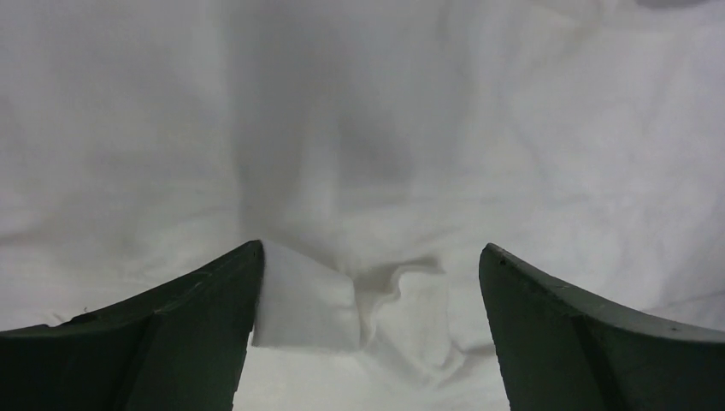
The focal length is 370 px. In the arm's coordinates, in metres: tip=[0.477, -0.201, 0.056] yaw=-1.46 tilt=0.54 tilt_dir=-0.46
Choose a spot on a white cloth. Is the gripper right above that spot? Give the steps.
White cloth: at (384, 133)
Where the gripper would land: (349, 221)
Gap right in the picture ~ 0.016 m
Gap up in the picture ~ 0.042 m
Picture right, in the arm's axes = (cos(yaw), sin(yaw)) = (cos(-1.46), sin(-1.46)) = (0.111, -0.994)
Picture up, in the arm's axes = (-sin(yaw), cos(yaw)) = (0.994, 0.111)
Move = gap right * picture right + gap up * picture up = 0.016 * (0.111, -0.994) + 0.042 * (0.994, 0.111) = (0.044, -0.011) m
Goal = tip + move = (0.477, -0.201) + (0.044, -0.011) = (0.521, -0.212) m
Distance to move = sqrt(0.044**2 + (-0.011)**2) = 0.045 m
Lined up (within 0.02 m)? 0.045 >= 0.02, so no
